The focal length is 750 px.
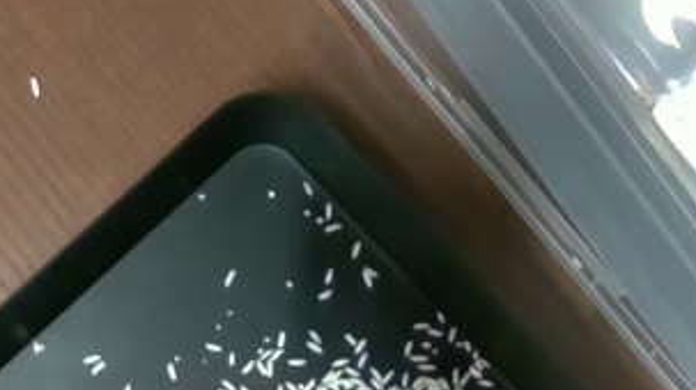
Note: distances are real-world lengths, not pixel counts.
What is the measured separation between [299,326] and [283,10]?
5.08 inches

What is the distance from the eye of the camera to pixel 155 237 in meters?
0.282

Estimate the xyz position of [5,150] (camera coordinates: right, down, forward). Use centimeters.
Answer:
(-13.1, -1.7, 28.2)

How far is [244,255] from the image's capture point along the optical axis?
28.7cm

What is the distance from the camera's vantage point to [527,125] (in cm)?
29.4

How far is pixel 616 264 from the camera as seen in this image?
12.00 inches

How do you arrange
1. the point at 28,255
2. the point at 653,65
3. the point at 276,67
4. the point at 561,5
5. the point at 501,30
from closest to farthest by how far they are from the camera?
the point at 561,5 → the point at 501,30 → the point at 28,255 → the point at 276,67 → the point at 653,65

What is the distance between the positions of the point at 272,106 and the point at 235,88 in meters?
0.027

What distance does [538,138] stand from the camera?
0.290 meters

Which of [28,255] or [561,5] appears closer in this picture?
[561,5]

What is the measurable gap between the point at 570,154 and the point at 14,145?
0.681 feet

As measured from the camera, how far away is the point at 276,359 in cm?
28.3

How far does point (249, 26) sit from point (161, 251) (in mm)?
98

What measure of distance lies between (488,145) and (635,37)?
0.088 m

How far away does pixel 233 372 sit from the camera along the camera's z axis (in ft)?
0.918

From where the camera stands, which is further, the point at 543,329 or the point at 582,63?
the point at 543,329

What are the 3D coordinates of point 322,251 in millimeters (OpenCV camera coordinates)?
(-10, 22, 292)

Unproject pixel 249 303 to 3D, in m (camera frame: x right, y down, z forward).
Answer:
(-0.038, 0.042, 0.285)

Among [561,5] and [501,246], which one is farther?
[501,246]

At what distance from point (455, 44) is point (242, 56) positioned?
3.41 inches

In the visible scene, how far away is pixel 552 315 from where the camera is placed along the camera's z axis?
30.7 cm

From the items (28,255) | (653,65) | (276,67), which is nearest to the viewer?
(28,255)

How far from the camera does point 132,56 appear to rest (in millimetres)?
296
